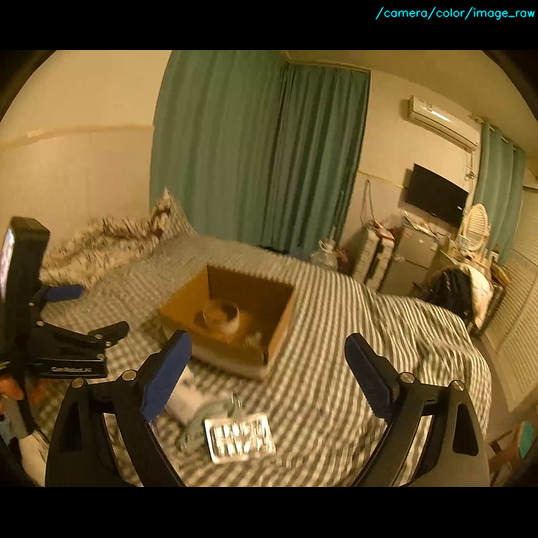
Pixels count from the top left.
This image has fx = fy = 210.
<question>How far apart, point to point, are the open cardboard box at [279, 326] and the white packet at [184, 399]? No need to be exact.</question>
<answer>Approx. 195 mm.</answer>
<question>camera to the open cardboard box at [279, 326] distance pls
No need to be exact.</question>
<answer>Approx. 337 mm.</answer>
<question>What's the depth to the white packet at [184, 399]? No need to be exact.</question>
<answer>Approx. 251 mm.</answer>
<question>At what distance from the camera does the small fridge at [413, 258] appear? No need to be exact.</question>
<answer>Approx. 1544 mm.</answer>
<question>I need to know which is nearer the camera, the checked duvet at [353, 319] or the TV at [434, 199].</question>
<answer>The checked duvet.</answer>
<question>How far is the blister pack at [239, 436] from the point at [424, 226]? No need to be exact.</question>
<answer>Approx. 2228 mm.</answer>
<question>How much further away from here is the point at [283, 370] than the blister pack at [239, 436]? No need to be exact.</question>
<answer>Approx. 140 mm.</answer>
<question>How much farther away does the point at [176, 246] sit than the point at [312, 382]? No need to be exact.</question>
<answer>Approx. 401 mm.</answer>
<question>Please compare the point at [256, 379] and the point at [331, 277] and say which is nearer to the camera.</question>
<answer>The point at [256, 379].</answer>
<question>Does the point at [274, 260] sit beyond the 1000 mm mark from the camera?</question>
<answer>No.</answer>
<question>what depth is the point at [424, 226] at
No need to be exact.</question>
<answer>Approx. 1602 mm.</answer>
